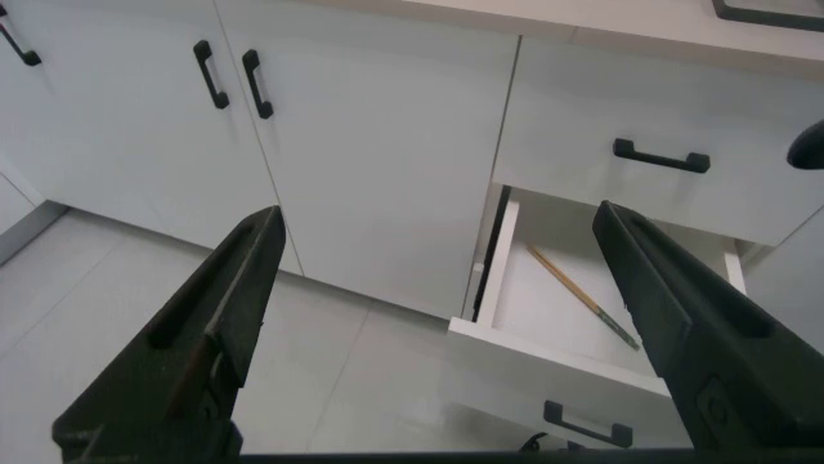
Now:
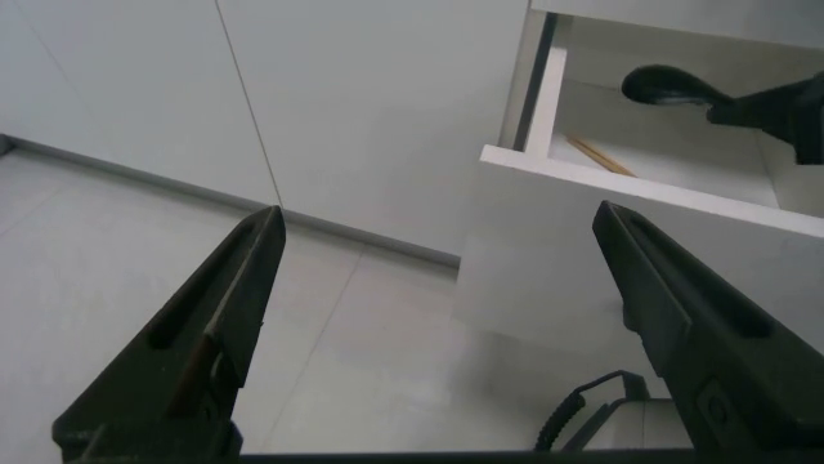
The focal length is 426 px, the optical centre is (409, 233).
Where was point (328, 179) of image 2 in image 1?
[343, 261]
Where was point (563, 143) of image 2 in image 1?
[523, 252]
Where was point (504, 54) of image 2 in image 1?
[476, 203]
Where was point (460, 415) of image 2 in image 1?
[447, 447]
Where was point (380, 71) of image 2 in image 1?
[386, 202]
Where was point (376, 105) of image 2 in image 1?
[382, 221]
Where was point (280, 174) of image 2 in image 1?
[304, 255]
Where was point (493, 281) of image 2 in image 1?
[463, 384]
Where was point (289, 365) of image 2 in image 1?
[312, 406]
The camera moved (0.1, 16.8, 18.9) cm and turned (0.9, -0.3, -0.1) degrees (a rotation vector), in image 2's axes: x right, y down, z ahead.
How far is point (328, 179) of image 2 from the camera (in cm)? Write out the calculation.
Match in image 1: (343, 261)
Lens distortion: small
With the camera's turn undone = (343, 261) rotated by (-0.9, 0.3, 0.1) degrees = (345, 268)
Parallax in y = 268 − 179 = 89 px
Pixels from centre = 268 − 233 = 35 px
Depth = (focal length × move down − pixels from centre × move ahead) ÷ parallax = (426 × 16.8 − 35 × 18.9) ÷ 89 = (7156.8 − 661.5) ÷ 89 = 6495.3 ÷ 89 = 73.0 cm
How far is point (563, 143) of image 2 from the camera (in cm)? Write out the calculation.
Match in image 1: (523, 252)
Lens distortion: small
With the camera's turn undone = (523, 252) rotated by (-0.9, 0.3, 0.1) degrees = (525, 259)
Parallax in y = 259 − 143 = 116 px
Pixels from centre = 259 − 233 = 26 px
Depth = (focal length × move down − pixels from centre × move ahead) ÷ parallax = (426 × 16.8 − 26 × 18.9) ÷ 116 = (7156.8 − 491.4) ÷ 116 = 6665.4 ÷ 116 = 57.5 cm
